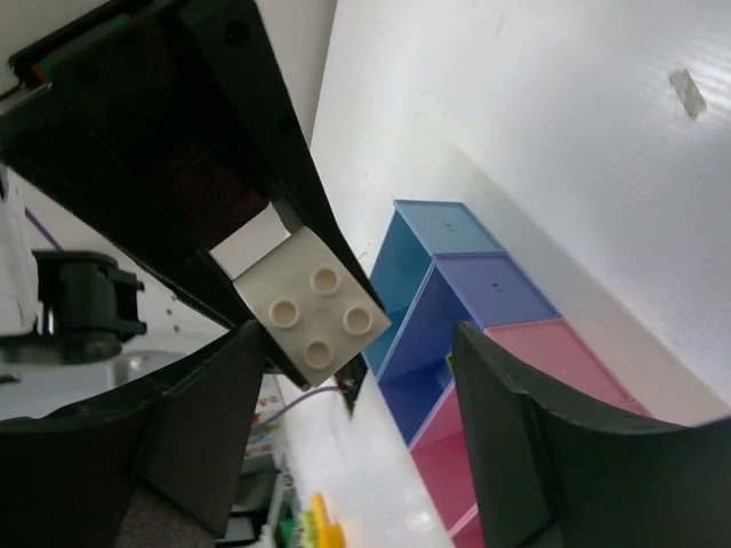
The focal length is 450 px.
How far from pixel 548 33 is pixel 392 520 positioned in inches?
22.25

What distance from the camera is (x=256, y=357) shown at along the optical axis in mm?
135

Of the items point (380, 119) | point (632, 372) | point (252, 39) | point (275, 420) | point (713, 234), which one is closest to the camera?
point (252, 39)

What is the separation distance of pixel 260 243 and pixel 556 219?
666mm

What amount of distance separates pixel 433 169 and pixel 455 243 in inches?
5.02

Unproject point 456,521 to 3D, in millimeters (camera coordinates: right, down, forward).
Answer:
(64, 200, 355)

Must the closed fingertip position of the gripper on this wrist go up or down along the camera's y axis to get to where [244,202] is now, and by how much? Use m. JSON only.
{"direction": "up", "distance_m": 0.049}

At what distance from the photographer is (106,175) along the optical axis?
0.125 meters

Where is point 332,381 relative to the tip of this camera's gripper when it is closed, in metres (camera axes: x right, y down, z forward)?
(-0.064, 0.162, 0.581)

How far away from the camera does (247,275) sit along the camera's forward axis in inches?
5.90

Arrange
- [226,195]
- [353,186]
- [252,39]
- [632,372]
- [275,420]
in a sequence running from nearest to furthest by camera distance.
[252,39] < [226,195] < [632,372] < [353,186] < [275,420]

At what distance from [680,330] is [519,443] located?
0.771ft

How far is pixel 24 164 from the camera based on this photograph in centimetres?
11.3

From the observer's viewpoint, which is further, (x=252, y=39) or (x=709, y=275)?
(x=709, y=275)

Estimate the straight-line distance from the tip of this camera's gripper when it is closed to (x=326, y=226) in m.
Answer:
0.039

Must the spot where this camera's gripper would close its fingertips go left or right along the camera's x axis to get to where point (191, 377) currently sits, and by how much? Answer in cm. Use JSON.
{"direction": "left", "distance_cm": 3.3}

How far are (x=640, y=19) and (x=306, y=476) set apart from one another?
2.930ft

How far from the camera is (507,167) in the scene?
14.61 inches

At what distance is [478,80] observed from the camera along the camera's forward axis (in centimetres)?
39.7

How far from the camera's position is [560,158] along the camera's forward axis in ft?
1.066

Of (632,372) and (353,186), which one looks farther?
(353,186)

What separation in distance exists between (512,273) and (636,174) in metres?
0.118

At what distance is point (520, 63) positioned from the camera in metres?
0.352

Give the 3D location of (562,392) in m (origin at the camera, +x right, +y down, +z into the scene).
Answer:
(0.036, 0.023, 0.086)

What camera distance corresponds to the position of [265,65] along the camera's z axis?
13.8 cm

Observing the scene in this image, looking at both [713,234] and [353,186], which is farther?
[353,186]

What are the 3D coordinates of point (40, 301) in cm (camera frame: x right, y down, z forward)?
(-28.7, 2.7, 38.0)
